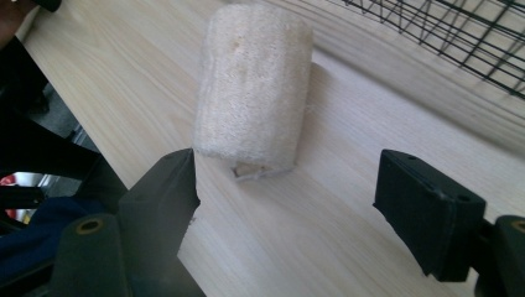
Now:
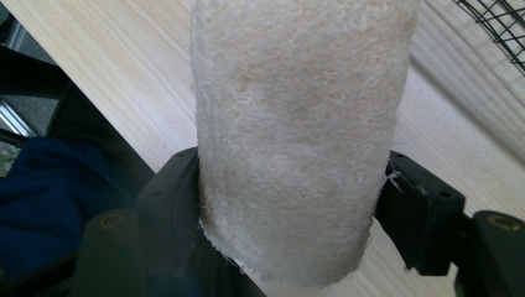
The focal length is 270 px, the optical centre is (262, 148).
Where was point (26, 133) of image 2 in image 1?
hidden
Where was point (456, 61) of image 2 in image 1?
[379, 54]
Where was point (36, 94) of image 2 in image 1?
[67, 173]
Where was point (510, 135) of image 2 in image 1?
[447, 105]
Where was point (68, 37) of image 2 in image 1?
[88, 97]
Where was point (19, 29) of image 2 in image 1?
[76, 142]
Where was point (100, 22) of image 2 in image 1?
[112, 82]
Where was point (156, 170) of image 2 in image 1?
hidden
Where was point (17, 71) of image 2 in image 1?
[56, 151]
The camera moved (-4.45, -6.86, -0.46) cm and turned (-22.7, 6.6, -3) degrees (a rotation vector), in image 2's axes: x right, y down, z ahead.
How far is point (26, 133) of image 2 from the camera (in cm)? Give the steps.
Match in image 1: hidden, so can't triangulate
Depth by eye ~ 109.9 cm
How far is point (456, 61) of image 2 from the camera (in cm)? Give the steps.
Match in image 1: (379, 54)
Lens distortion: small
Corrected for the turn = (379, 54) rotated by (22.7, -6.6, 3) degrees = (376, -77)
Disparity in y = -77 - 61 = -138 px
Pixels from centre = -77 - 148 = -225 px
Depth = (focal length * move down - pixels from centre * move ahead) / disparity = (270 * (-6.86) - (-225) * (-0.46)) / (-138) = (-1852.2 - 103.5) / (-138) = -1955.7 / (-138) = 14.2 cm
